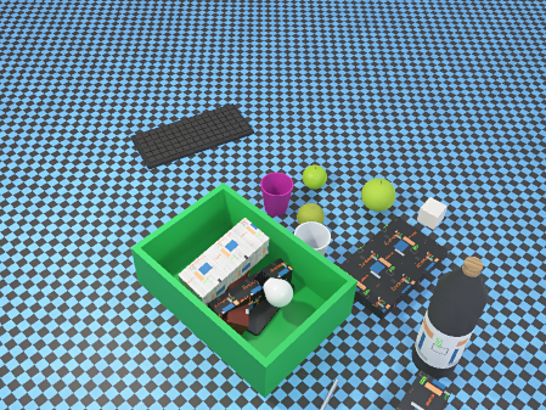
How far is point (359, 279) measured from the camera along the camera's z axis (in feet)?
4.540

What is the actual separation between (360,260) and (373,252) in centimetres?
4.0

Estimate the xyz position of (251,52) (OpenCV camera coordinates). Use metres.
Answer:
(-0.067, -0.467, 1.978)

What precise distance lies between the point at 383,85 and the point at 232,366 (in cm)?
99.4

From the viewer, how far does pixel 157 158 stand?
1632 mm

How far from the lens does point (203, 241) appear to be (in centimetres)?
147.5

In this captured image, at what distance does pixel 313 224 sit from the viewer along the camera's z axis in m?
1.429

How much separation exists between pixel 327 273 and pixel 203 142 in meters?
0.559

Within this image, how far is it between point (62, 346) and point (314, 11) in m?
1.378

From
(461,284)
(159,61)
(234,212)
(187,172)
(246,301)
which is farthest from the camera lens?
(159,61)

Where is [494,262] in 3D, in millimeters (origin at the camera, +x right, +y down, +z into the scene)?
(496, 128, 1463)

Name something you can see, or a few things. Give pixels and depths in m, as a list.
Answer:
- cube [432,213]: 1.494 m

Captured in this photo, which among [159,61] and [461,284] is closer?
[461,284]

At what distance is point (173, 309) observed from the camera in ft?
4.364

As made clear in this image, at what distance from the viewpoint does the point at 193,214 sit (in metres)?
1.394

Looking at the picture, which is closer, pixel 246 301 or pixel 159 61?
pixel 246 301

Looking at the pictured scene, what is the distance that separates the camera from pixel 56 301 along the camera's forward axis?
1.360 meters

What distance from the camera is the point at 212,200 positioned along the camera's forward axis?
141.8 centimetres
